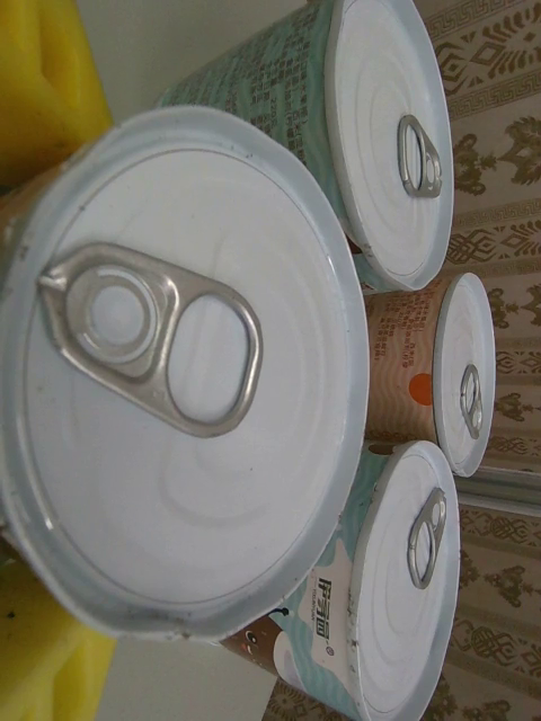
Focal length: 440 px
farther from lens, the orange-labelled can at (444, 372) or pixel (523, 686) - pixel (523, 686)
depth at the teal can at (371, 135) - 0.10 metres
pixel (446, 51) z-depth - 0.29 metres
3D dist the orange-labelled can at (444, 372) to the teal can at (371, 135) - 0.08 metres
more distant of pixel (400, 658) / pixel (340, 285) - pixel (400, 658)
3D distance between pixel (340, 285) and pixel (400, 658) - 0.10 metres
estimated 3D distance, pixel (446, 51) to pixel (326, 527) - 0.34 metres
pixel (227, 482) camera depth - 0.06 metres
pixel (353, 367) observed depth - 0.09 metres
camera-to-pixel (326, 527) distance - 0.08 metres
